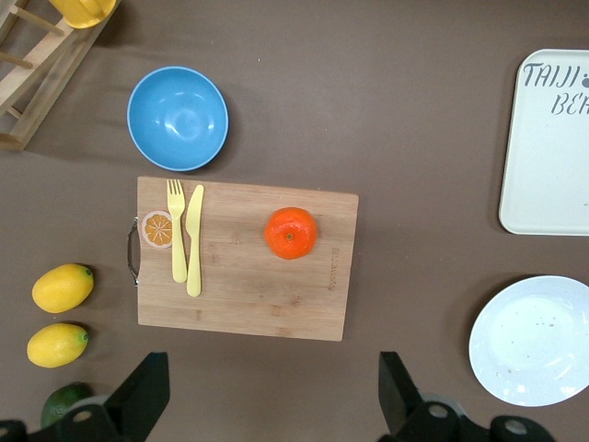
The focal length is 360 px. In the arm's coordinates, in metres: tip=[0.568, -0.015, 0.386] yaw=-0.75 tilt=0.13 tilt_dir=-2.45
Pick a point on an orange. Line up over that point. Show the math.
Orange: at (291, 227)
Going straight down, the gripper lands at: (293, 218)
Gap right in the image ≈ -0.003 m
Gap up in the image ≈ -0.012 m
Image right, in the arm's axes = (cos(yaw), sin(yaw)) = (cos(-0.75), sin(-0.75)) = (0.732, -0.682)
Image up, in the arm's axes = (-sin(yaw), cos(yaw)) = (0.682, 0.732)
Move = gap right × image right + gap up × image up = -0.003 × (0.732, -0.682) + (-0.012) × (0.682, 0.732) = (-0.010, -0.007) m
Target = tip + move = (0.568, -0.015) + (-0.010, -0.007) = (0.558, -0.022) m
Length of the move = √((-0.010)² + (-0.007)²) = 0.012 m
Lined up already (within 0.02 m)? 0.012 < 0.02, so yes
